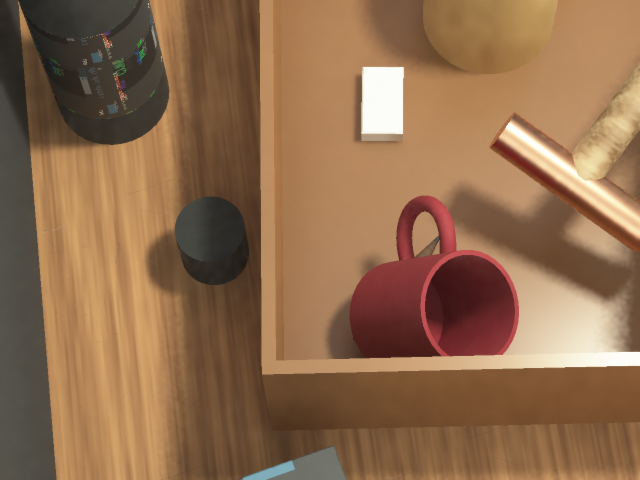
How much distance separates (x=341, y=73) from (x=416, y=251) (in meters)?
0.139

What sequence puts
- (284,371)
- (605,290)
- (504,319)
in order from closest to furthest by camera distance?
1. (284,371)
2. (504,319)
3. (605,290)

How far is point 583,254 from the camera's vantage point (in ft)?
3.672

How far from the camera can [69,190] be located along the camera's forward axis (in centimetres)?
114.8

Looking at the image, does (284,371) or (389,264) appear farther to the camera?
(389,264)

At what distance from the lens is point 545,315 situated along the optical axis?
3.624ft

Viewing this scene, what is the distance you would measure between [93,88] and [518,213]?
28.7cm

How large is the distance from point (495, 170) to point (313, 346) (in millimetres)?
171

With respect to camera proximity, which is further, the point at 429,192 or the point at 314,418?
the point at 429,192

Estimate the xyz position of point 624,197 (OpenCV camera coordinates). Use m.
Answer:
(0.184, -0.026, 1.046)

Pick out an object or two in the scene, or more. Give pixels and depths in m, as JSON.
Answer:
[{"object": "mug", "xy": [453, 300], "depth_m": 1.086}]

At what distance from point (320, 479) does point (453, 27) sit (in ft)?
1.050

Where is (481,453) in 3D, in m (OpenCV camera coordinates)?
(0.101, 0.133, 1.076)

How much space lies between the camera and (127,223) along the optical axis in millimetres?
1138

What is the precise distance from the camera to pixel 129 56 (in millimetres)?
1062

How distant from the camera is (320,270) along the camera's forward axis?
1.120 metres

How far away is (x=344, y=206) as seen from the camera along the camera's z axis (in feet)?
3.726

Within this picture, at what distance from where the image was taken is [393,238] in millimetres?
1127
